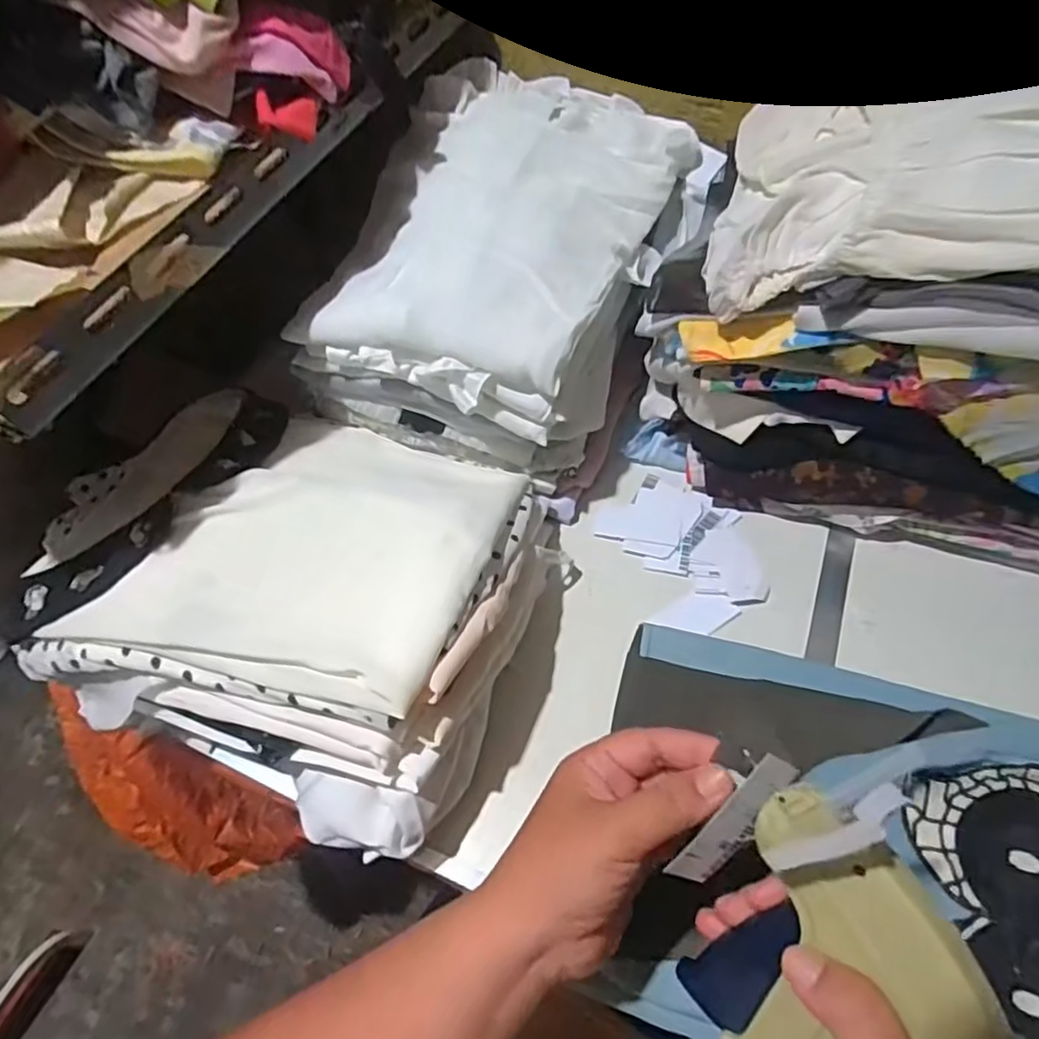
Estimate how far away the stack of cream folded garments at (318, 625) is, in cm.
43.3
